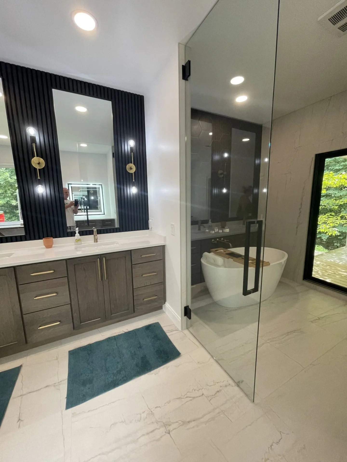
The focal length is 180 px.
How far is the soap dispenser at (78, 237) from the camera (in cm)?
224.2
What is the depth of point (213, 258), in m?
2.283
